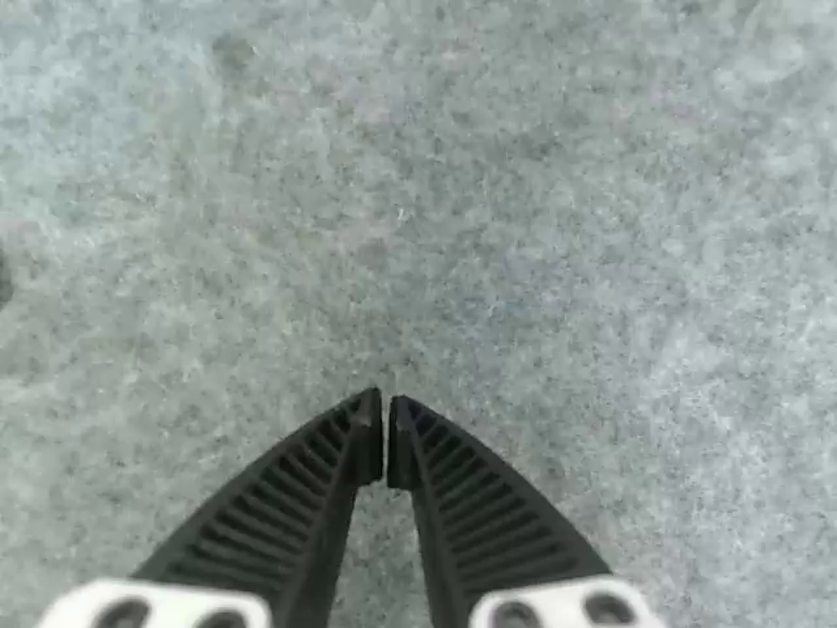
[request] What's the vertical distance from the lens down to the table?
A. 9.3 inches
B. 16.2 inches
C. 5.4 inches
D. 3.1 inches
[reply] C.
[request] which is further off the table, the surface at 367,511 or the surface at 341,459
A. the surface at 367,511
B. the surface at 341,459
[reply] B.
